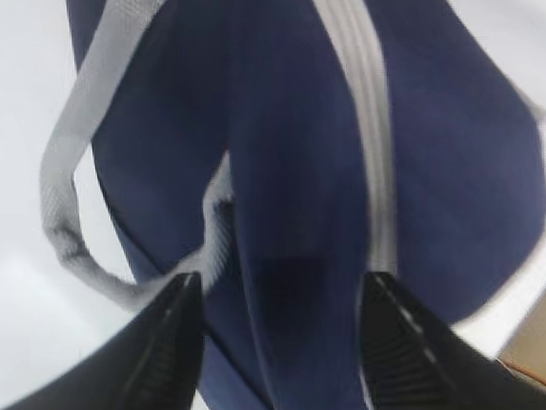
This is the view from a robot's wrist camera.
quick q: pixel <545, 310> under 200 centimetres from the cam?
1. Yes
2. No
1. Yes
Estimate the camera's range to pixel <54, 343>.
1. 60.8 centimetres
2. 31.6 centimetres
2. 31.6 centimetres
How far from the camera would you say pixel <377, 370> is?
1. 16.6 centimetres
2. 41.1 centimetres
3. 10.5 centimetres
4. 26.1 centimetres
3. 10.5 centimetres
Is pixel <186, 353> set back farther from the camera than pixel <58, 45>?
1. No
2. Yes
1. No
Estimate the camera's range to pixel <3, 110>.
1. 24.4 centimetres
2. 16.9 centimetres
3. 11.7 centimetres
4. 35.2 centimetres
4. 35.2 centimetres
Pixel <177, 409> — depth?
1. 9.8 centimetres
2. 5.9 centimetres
1. 9.8 centimetres
